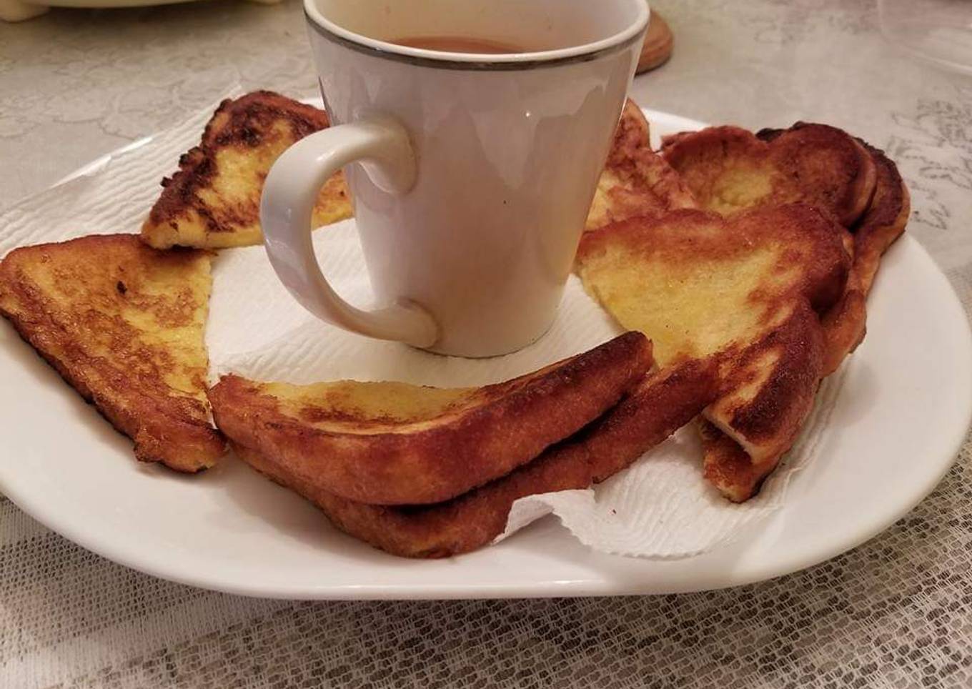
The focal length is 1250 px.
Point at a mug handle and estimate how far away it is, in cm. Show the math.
Position in the image: (299, 213)
Endpoints: (324, 129), (355, 331)
Span in the image = √((355 - 324)² + (331 - 129)²) = 204 px
Actual span ≈ 5.6 cm
Distance = focal length × actual span / span in the image = 1250 × 5.6 / 204 = 34.3 cm
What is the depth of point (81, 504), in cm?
32.8
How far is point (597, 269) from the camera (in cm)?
43.7
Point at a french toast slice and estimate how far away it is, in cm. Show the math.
Position in the image: (523, 481)
Endpoints: (340, 527), (713, 396)
Span in the image = √((713 - 340)² + (527 - 396)²) = 395 px
Actual span ≈ 10.8 cm
Distance = focal length × actual span / span in the image = 1250 × 10.8 / 395 = 34.2 cm
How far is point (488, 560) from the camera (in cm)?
32.2
